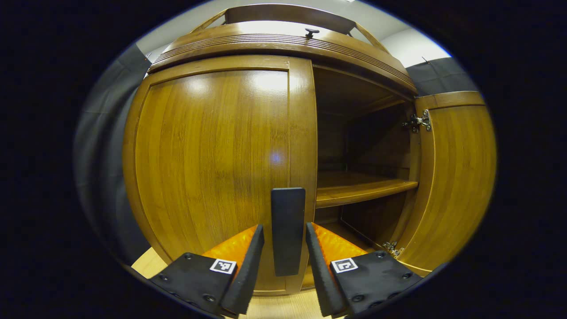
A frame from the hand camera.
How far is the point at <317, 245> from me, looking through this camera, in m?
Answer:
About 0.090 m.
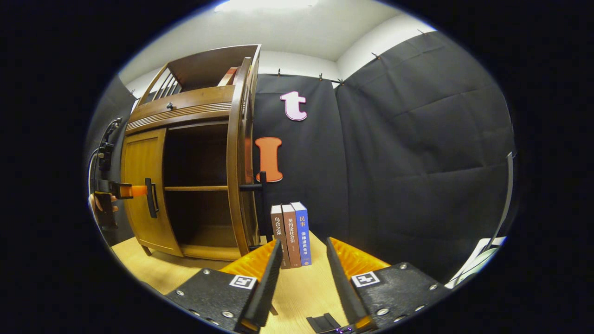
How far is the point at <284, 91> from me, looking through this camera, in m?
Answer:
About 1.048 m.
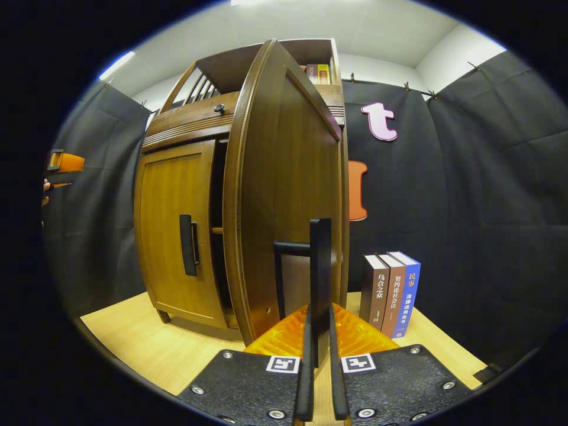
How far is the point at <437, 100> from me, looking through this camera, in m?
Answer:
About 0.706 m.
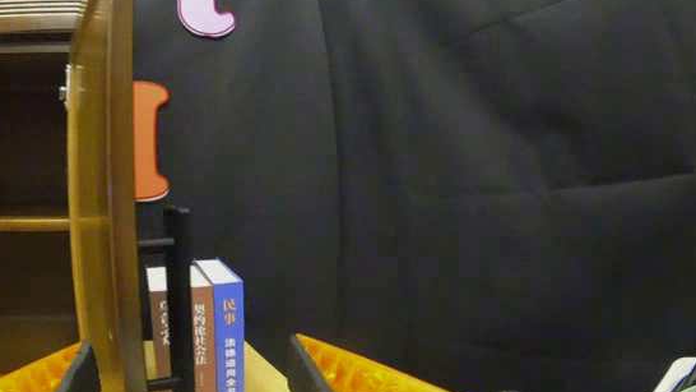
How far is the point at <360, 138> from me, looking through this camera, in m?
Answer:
About 1.099 m.
